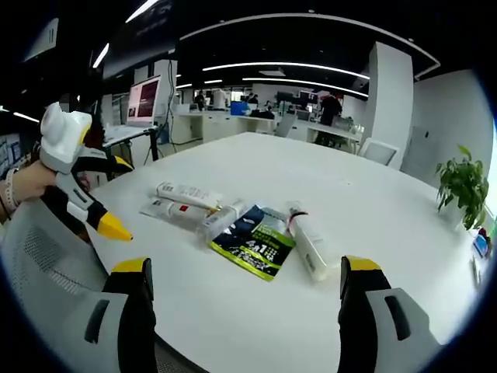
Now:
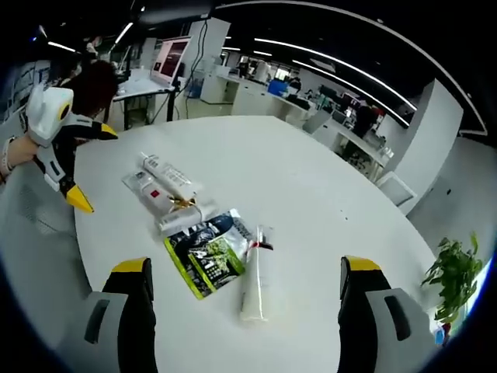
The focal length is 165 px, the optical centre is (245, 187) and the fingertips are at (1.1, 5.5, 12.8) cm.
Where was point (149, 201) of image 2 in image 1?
[180, 217]
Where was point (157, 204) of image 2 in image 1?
[190, 216]
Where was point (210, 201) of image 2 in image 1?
[238, 200]
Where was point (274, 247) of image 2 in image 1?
[308, 212]
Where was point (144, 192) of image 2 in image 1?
[171, 211]
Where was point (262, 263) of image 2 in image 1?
[306, 226]
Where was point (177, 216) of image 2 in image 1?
[216, 217]
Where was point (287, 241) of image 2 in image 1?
[313, 212]
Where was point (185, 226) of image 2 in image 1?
[225, 225]
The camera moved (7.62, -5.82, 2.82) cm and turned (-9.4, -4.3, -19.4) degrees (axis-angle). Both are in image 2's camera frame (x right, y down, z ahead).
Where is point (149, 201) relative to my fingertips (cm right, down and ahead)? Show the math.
Match in image 1: (180, 217)
Lens distortion: too large to triangulate
Depth by eye ~ 26.9 cm
Right of the camera ~ -17.9 cm
Down from the camera ~ 2.7 cm
Offset = (right, down, depth) - fingertips = (-17.9, 2.7, 26.9) - (1.1, 5.5, 12.8) = (-19.0, -2.8, 14.1) cm
Between the fingers? no
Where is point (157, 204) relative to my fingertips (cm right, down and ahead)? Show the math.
Match in image 1: (190, 216)
Lens distortion: too large to triangulate
Depth by eye ~ 26.2 cm
Right of the camera ~ -15.7 cm
Down from the camera ~ 3.1 cm
Offset = (right, down, depth) - fingertips = (-15.7, 3.1, 26.2) - (1.1, 5.5, 12.8) = (-16.8, -2.4, 13.4) cm
Between the fingers? no
